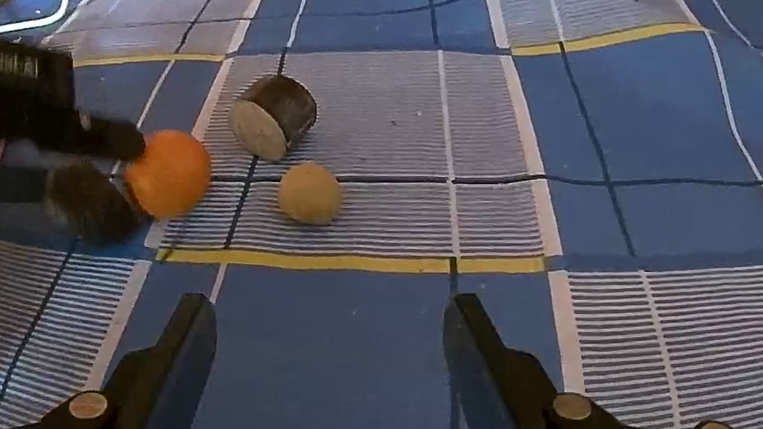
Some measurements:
**Question:** How wide does the hand have to open to take the small yellow fruit at (308, 189)? Answer in a sentence.
**Answer:** I'd put it at 0.027 m.

**Question:** How far is the blue checked cloth from me, looking through this camera? Tell me briefly.
**Answer:** Looks like 0.209 m.

